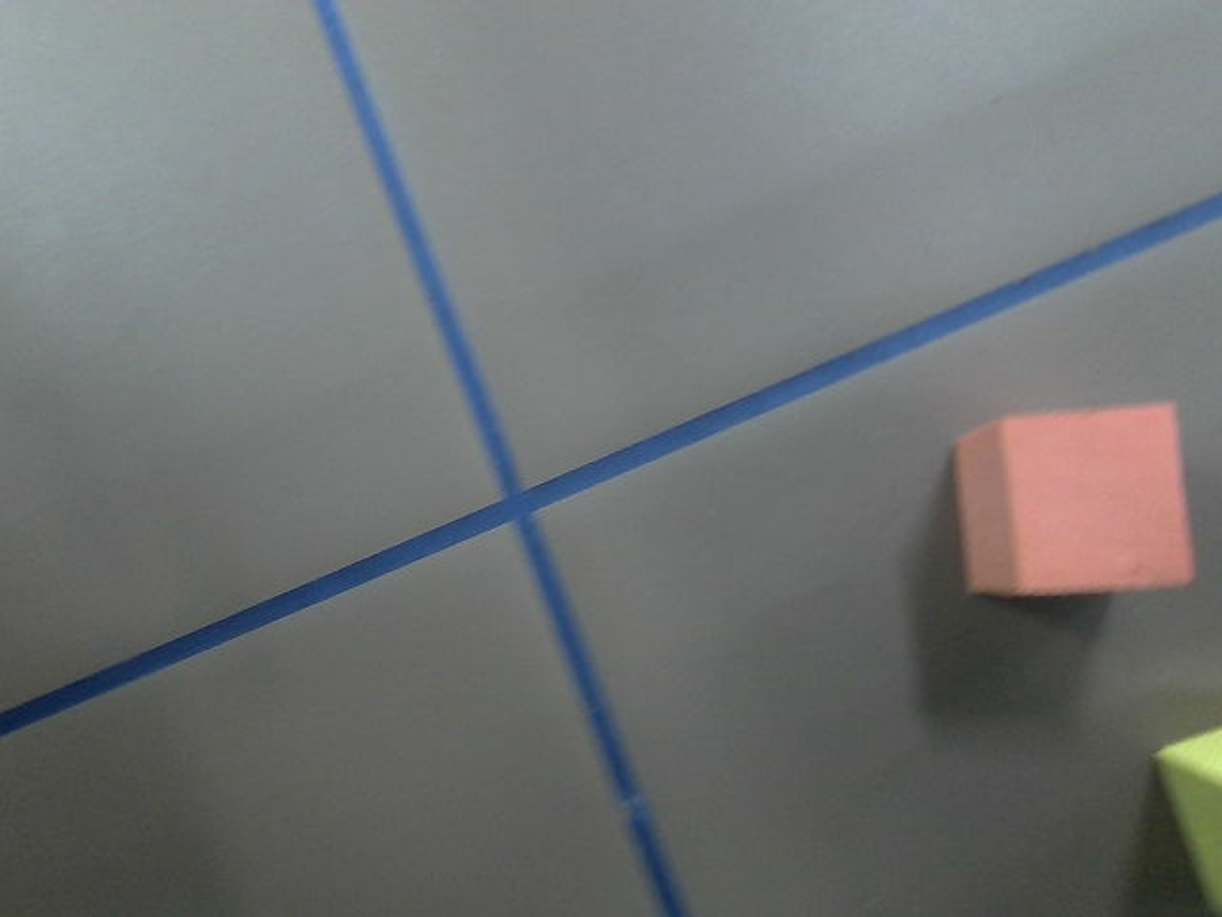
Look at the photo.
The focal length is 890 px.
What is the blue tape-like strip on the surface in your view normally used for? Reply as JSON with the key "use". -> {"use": "marking lines or areas on a surface"}
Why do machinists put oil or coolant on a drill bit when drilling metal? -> It reduces friction and heat, which helps the bit cut cleanly and last longer.
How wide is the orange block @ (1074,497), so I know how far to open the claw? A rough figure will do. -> 8cm.
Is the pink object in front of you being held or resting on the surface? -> It is resting on the grey surface.
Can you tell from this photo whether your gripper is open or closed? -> No, my gripper's fingers aren't visible in this photo, so I can't tell whether it is open or closed.
